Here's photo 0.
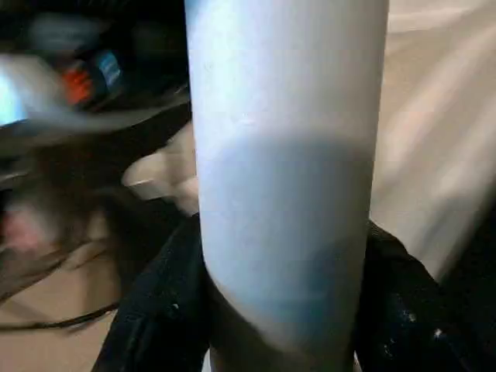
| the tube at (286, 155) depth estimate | 2 inches |
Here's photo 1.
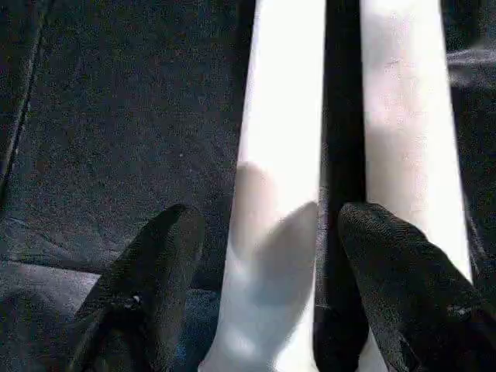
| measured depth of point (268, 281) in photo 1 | 4 inches |
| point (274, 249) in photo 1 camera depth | 4 inches |
